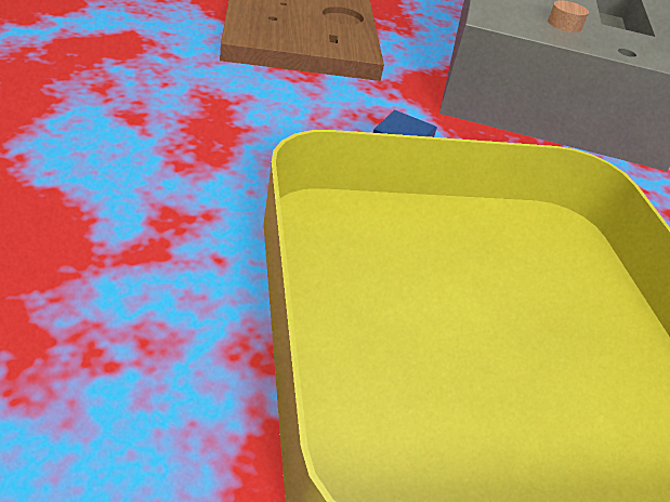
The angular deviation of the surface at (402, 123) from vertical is 90 degrees.
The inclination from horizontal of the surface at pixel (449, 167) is 90 degrees.
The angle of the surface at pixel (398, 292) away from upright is 90 degrees.
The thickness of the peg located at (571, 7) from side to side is 23 mm.
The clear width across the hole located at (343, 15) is 33 mm.
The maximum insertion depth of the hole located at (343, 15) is 5 mm.
